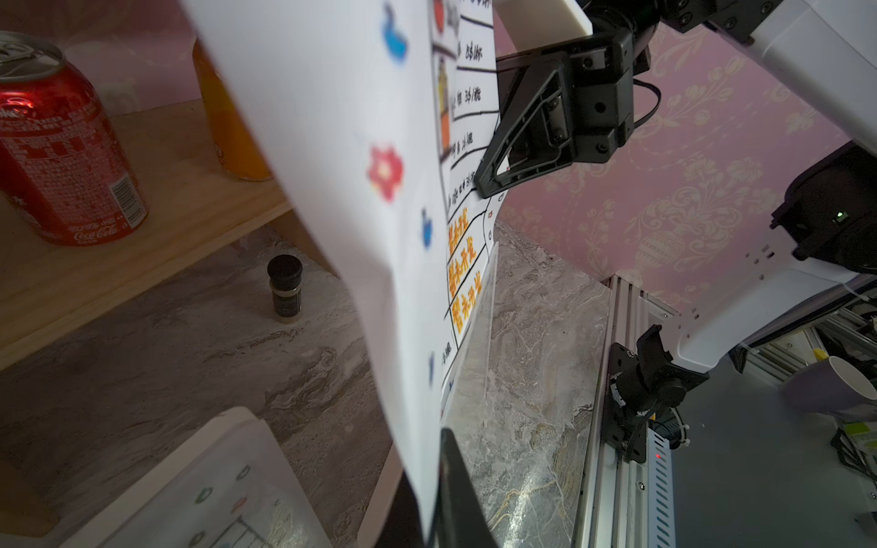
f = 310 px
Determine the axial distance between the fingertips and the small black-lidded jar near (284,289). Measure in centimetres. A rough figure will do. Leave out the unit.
29

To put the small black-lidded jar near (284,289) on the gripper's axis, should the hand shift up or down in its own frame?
down

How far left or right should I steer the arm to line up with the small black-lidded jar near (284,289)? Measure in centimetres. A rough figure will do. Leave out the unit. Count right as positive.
-20

